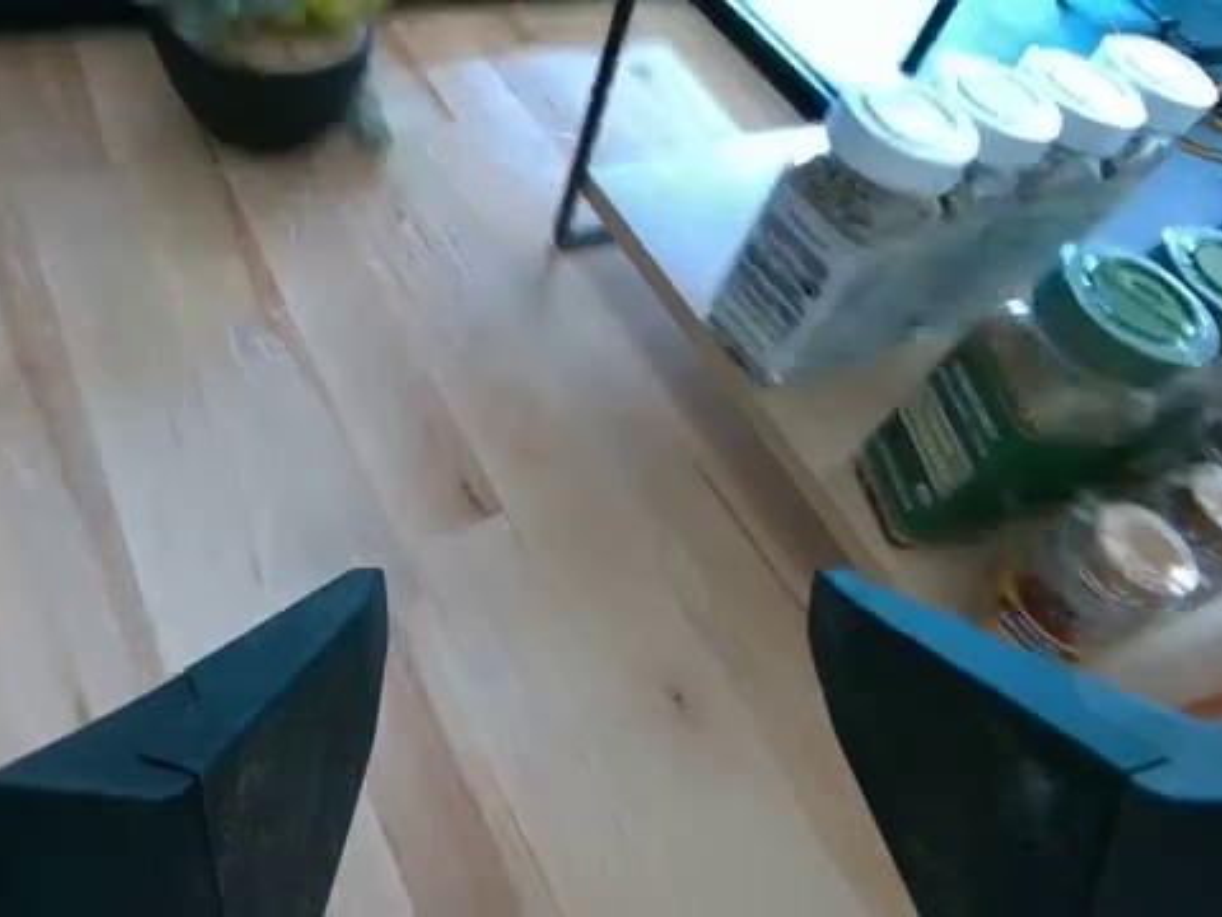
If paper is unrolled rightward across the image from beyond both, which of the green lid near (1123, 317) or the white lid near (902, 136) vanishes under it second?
The green lid.
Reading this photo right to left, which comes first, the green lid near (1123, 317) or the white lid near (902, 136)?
The green lid.
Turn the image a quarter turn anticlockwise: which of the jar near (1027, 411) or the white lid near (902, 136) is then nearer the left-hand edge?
The white lid.
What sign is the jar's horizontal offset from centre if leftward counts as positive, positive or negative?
Negative.
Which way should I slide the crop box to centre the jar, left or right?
Right.
